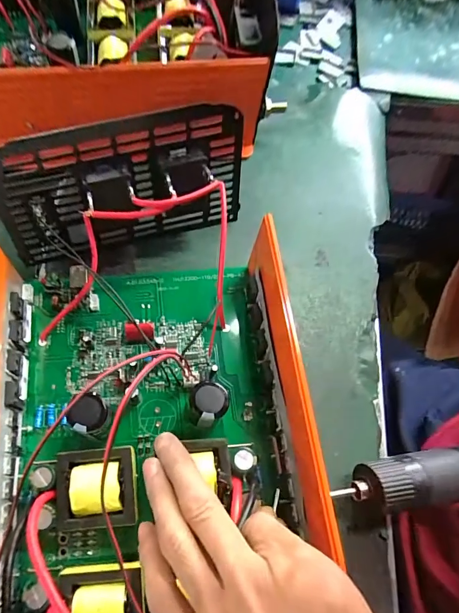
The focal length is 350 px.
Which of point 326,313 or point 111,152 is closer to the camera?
point 111,152

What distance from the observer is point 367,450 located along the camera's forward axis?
256 mm

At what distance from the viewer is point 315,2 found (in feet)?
1.559

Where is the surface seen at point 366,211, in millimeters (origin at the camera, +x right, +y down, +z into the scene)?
(116, -75, 362)

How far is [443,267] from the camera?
1.074m

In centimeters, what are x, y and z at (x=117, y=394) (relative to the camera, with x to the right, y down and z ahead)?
(-8.2, 6.6, 23.2)

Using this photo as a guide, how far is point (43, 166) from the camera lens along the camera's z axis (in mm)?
243

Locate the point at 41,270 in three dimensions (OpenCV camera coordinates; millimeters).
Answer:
(-163, -27, 286)

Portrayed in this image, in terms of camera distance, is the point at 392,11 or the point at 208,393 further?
the point at 392,11

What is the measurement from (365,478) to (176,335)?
16.0 cm

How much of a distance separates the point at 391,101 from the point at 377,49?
0.070 m

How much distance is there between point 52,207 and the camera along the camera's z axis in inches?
10.30

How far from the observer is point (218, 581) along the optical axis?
12.4 centimetres

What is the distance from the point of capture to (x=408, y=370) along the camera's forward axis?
1.572 feet

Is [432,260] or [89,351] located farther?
[432,260]

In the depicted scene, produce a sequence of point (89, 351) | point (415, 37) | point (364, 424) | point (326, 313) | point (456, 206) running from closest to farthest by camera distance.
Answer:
point (89, 351), point (364, 424), point (326, 313), point (415, 37), point (456, 206)

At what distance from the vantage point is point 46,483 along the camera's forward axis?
0.175 m

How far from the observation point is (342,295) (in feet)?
1.043

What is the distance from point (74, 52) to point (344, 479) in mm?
402

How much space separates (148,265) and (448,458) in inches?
10.16

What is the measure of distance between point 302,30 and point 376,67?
9.0 centimetres

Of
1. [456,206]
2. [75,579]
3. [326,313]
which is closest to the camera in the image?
[75,579]

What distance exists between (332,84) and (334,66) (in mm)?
27
